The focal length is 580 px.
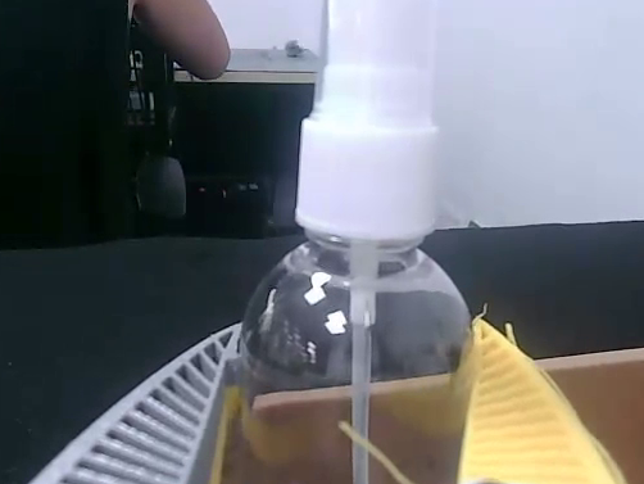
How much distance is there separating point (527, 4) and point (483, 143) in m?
0.344

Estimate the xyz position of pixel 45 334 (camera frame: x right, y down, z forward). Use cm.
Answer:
(-11.8, 3.9, 25.0)

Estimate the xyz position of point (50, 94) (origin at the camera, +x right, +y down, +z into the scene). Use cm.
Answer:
(-24.4, -13.3, 52.0)

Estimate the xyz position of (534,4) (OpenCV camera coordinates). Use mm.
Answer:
(426, -476, 1167)

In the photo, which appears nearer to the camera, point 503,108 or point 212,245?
point 212,245

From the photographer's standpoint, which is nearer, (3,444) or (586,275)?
(3,444)

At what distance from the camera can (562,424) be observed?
9.3cm

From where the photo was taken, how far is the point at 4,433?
0.198m

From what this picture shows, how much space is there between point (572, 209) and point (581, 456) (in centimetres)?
110.8

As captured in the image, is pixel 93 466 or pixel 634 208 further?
pixel 634 208

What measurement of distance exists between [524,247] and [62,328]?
0.924 ft

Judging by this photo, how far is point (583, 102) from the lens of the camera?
1.042m

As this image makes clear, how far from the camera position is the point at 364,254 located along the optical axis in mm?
101

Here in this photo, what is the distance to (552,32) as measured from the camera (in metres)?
1.120

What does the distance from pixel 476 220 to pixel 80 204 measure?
113.0 centimetres

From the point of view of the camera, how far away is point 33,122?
20.64 inches

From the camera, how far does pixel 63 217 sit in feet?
1.877

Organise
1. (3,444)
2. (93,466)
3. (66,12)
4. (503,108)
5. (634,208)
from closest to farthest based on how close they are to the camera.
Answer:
(93,466) → (3,444) → (66,12) → (634,208) → (503,108)

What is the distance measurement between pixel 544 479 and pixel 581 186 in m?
1.090

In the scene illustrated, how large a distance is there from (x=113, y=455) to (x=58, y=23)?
0.506 m

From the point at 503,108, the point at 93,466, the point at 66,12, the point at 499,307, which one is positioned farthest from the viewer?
the point at 503,108

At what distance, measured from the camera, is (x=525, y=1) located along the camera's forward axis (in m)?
1.198

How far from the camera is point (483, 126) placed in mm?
1425
